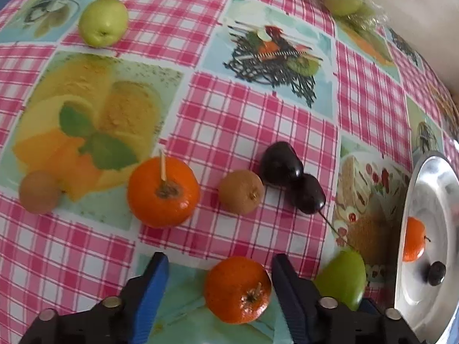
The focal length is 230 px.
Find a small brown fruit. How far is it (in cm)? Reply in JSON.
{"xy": [242, 188], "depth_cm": 12.3}
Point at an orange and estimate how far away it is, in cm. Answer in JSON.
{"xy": [237, 285], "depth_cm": 10.7}
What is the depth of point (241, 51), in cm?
16.3
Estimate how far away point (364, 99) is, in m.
0.19
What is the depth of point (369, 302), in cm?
11.8
